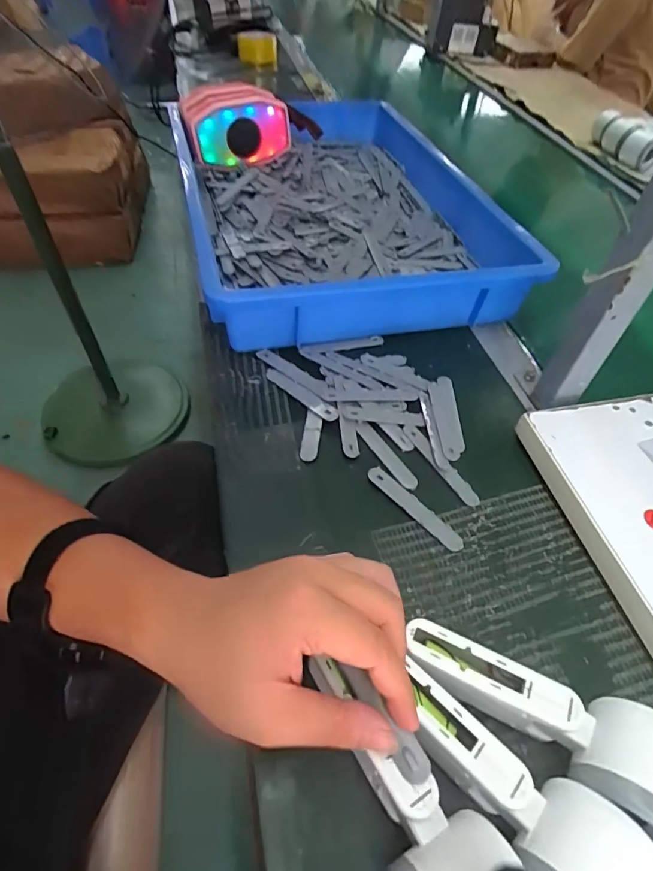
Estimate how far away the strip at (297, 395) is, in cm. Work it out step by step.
Edge pixels: (266, 372), (337, 418)
Real span ≈ 8.2 cm
Span in pixels = √((337 - 266)² + (418 - 372)²) = 85 px
Focal length ≈ 470 px
Depth = focal length · real span / span in pixels = 470 · 8.2 / 85 = 45.3 cm
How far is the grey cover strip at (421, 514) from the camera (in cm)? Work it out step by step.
Edge pixels: (370, 469), (461, 550)
Real span ≈ 10.1 cm
Span in pixels = √((461 - 370)² + (550 - 469)²) = 122 px
Depth = focal length · real span / span in pixels = 470 · 10.1 / 122 = 38.9 cm
